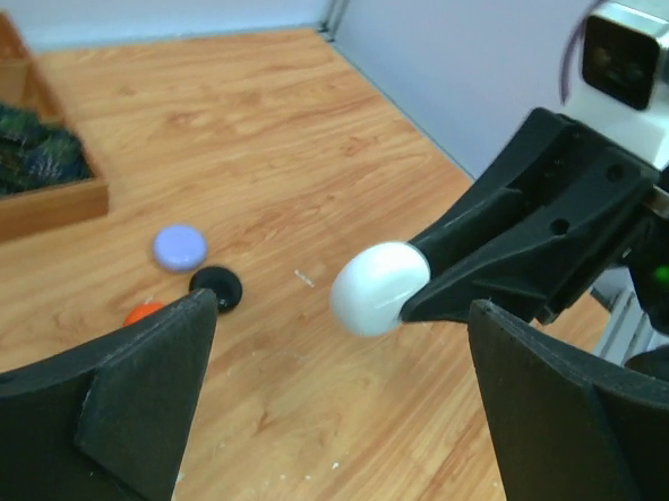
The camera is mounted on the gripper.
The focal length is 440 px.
From this vantage point, how far off is point (75, 57)?
[1] 18 centimetres
[2] 26 centimetres
[3] 38 centimetres
[4] 54 centimetres
[4]
distance camera point (170, 356)
[1] 3 centimetres
[2] 2 centimetres
[3] 11 centimetres
[4] 6 centimetres
[3]
distance camera point (353, 432)
[1] 86 centimetres
[2] 40 centimetres
[2]
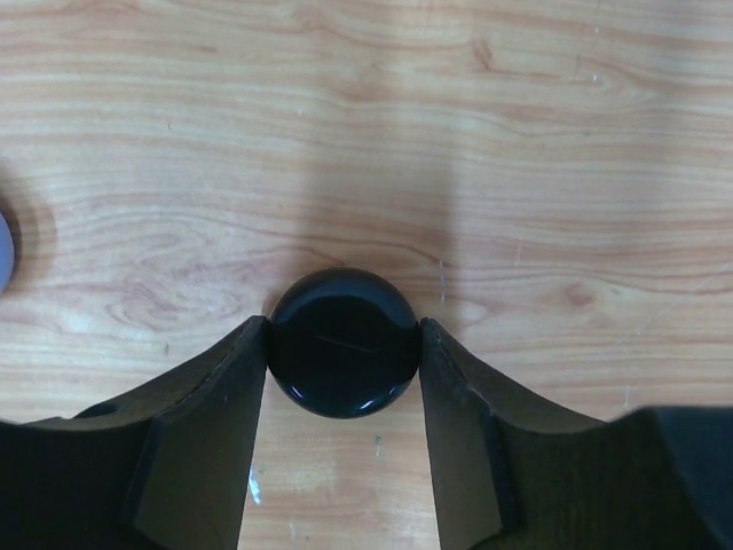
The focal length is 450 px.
From this vantage point, how far off is point (435, 203)?
[1] 29 centimetres
[2] 21 centimetres
[3] 10 centimetres
[4] 14 centimetres
[4]
distance camera point (570, 291)
[1] 15 centimetres
[2] 33 centimetres
[3] 22 centimetres
[1]
distance camera point (399, 233)
[1] 28 centimetres
[2] 8 centimetres
[3] 4 centimetres
[4] 15 centimetres
[4]
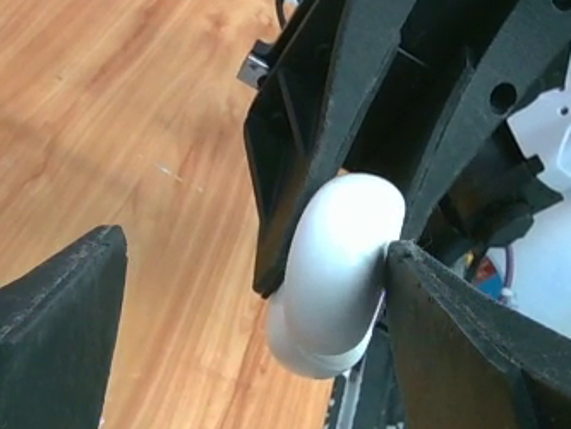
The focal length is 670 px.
From this vantage point, how far off is point (407, 368)?
[1] 12 centimetres
[2] 18 centimetres
[3] 25 centimetres
[1]
distance camera point (324, 261)
[1] 8 centimetres
[2] 29 centimetres
[3] 15 centimetres
[4] 4 centimetres
[3]
distance camera point (479, 132)
[1] 19 centimetres
[2] 12 centimetres
[1]
